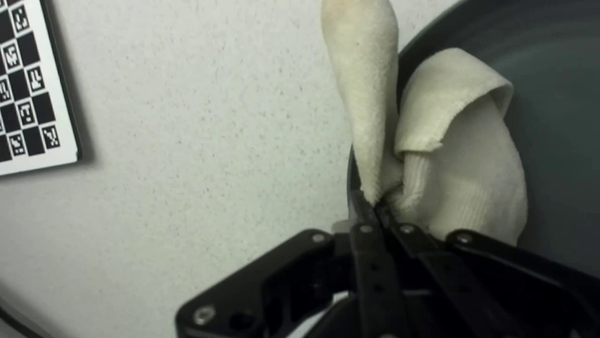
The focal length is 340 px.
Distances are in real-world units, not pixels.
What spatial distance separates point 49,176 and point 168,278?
200 mm

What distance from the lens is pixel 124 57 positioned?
338 millimetres

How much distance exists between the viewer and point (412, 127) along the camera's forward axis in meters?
0.165

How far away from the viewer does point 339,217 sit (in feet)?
0.946

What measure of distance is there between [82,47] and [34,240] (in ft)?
0.912

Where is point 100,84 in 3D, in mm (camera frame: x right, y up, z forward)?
(-208, 89, 358)

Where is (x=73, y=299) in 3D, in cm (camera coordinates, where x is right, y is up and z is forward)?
(-30.4, -17.3, 46.0)

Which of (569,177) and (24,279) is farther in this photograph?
(24,279)

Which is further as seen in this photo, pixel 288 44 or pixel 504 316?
pixel 288 44

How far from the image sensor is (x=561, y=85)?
0.210 m

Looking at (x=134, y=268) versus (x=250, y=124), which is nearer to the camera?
(x=250, y=124)

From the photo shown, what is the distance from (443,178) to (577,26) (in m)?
0.126

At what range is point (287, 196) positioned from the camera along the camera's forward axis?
0.302 metres

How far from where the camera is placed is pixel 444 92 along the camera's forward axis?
164 millimetres

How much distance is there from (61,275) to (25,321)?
0.461 ft

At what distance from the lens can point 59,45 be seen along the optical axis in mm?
365

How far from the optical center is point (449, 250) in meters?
0.119

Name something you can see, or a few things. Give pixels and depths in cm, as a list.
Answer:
- plate (558,108): 21.3 cm
- cloth (365,85): 14.7 cm
